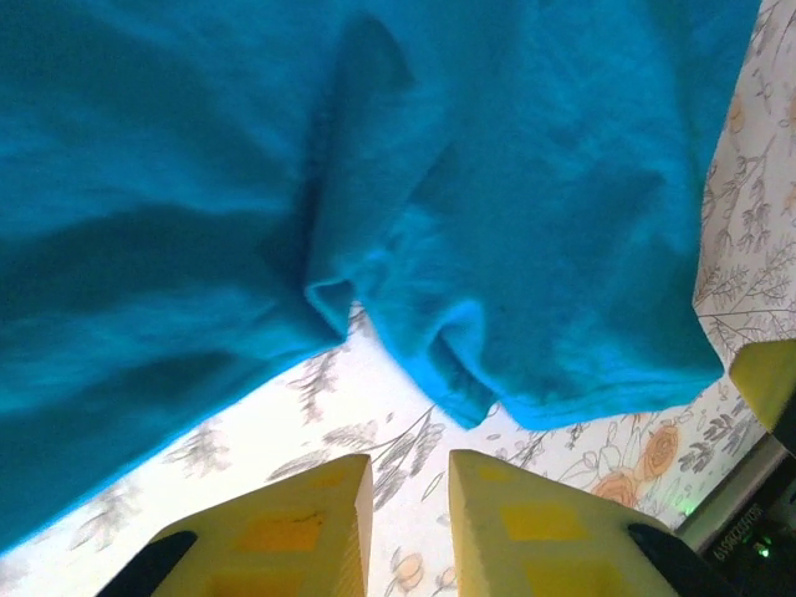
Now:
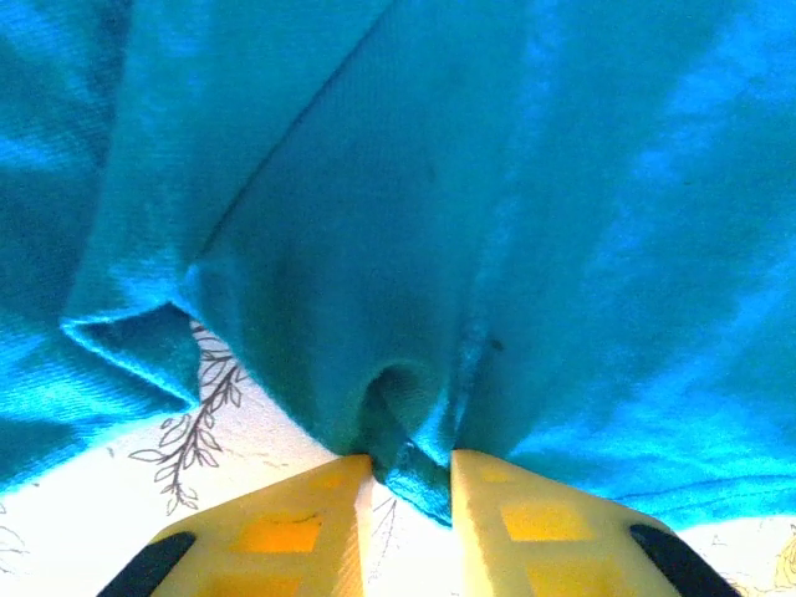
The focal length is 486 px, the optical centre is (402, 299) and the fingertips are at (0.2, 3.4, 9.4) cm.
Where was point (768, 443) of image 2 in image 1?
[632, 359]
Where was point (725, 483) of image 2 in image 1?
[611, 387]
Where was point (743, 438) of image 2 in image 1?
[619, 357]
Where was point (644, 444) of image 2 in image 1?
[569, 364]
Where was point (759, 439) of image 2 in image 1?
[627, 357]
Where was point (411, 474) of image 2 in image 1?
[458, 392]
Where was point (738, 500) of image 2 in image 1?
[618, 400]
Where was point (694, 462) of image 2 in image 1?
[595, 374]
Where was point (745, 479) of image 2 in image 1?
[621, 384]
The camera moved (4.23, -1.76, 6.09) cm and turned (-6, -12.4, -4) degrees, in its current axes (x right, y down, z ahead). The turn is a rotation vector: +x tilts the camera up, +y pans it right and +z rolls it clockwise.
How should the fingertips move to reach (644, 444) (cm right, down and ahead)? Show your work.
Same point in image 1: (569, 364)
Lens distortion: small
With the camera's turn undone = (569, 364) rotated by (6, 12.4, 4) degrees = (692, 333)
Disparity in y = 333 - 444 = -111 px
Pixels from centre = 333 - 299 = 34 px
Depth = (focal length × move down - pixels from centre × move ahead) / disparity = (486 × (-1.76) - 34 × 6.09) / (-111) = (-855.36 - 207.06) / (-111) = -1062.42 / (-111) = 9.6 cm
Right of the camera = (x - centre x) × depth / focal length = (644 - 402) × 9.6 / 486 = 4.8 cm
Down from the camera = (y - centre y) × depth / focal length = (444 - 299) × 9.6 / 486 = 2.9 cm
Offset = (right, down, depth) - fingertips = (4.8, 2.9, 9.6) - (0.2, 3.4, 9.4) = (4.6, -0.5, 0.2) cm
If I closed now, would that point be between the fingertips? maybe
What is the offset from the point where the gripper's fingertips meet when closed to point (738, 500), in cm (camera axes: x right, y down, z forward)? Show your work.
Same point in image 1: (618, 400)
Lens distortion: small
With the camera's turn undone = (618, 400) rotated by (6, 12.4, 4) degrees = (747, 378)
Disparity in y = 378 - 500 = -122 px
Pixels from centre = 378 - 299 = 79 px
Depth = (focal length × move down - pixels from centre × move ahead) / disparity = (486 × (-1.76) - 79 × 6.09) / (-122) = (-855.36 - 481.11) / (-122) = -1336.47 / (-122) = 11.0 cm
Right of the camera = (x - centre x) × depth / focal length = (738 - 402) × 11.0 / 486 = 7.6 cm
Down from the camera = (y - centre y) × depth / focal length = (500 - 299) × 11.0 / 486 = 4.5 cm
Offset = (right, down, depth) - fingertips = (7.6, 4.5, 11.0) - (0.2, 3.4, 9.4) = (7.4, 1.1, 1.6) cm
If I closed now, would that point be between the fingertips? no
